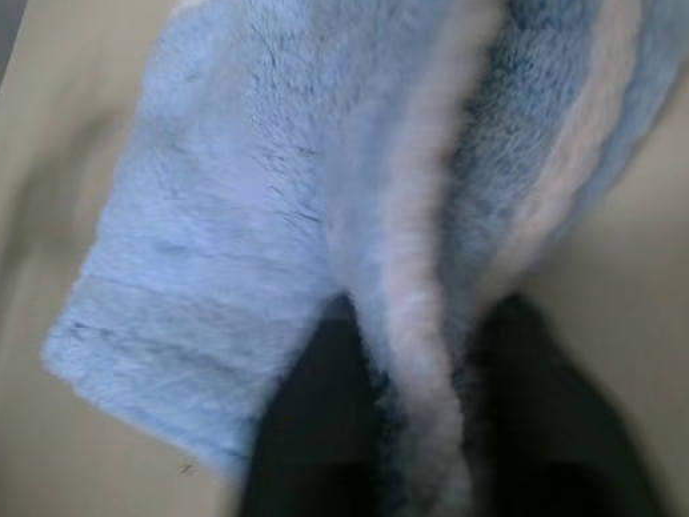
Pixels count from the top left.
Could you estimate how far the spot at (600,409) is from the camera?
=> Its depth is about 6.2 cm.
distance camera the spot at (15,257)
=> Roughly 33.3 cm from the viewpoint.
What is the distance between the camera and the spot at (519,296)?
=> 7.8 cm, roughly.
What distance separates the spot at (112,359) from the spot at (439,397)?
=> ~9.0 cm
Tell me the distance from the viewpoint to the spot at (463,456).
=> I'd say 6.3 cm.
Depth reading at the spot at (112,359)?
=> The spot at (112,359) sits about 12.5 cm away.
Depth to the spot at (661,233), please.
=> 7.6 cm, roughly.
